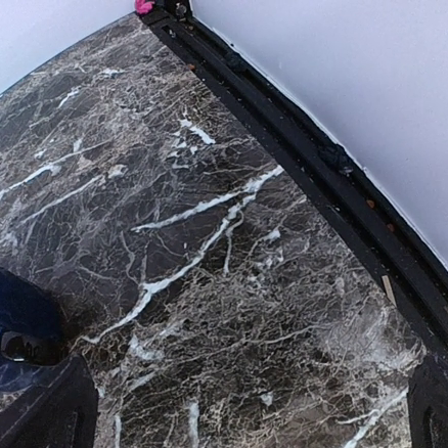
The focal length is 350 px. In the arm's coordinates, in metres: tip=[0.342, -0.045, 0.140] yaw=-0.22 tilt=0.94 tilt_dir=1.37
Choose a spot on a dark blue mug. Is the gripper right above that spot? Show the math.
Dark blue mug: at (15, 352)
Going straight down, the gripper lands at: (262, 367)
Offset right in the image: about -0.120 m
Offset up in the image: about -0.001 m
Image right, in the arm's axes = (cos(yaw), sin(yaw)) = (cos(-0.22), sin(-0.22)) = (0.976, -0.218)
Image up, in the arm's axes = (-sin(yaw), cos(yaw)) = (0.218, 0.976)
Move = offset right * image right + offset up * image up = -0.120 * (0.976, -0.218) + (-0.001) * (0.218, 0.976) = (-0.117, 0.025) m
Goal = tip + move = (0.342, -0.045) + (-0.117, 0.025) = (0.225, -0.020) m
Distance to move = sqrt((-0.117)^2 + 0.025^2) = 0.120 m
Lined up (within 0.02 m)? 0.120 >= 0.02, so no
